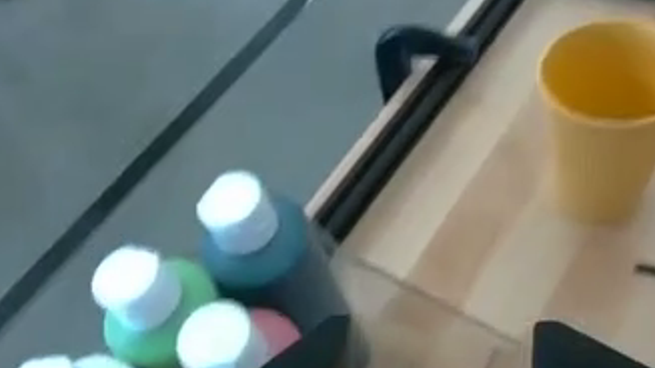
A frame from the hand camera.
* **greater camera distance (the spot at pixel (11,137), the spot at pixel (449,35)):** The spot at pixel (11,137)
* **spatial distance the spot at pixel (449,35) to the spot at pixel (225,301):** 0.30 meters
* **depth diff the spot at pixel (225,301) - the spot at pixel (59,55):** -1.95 meters
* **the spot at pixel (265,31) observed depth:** 2.04 meters
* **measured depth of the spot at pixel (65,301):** 1.58 meters
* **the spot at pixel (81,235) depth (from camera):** 1.70 meters
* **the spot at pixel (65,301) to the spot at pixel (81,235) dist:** 0.19 meters
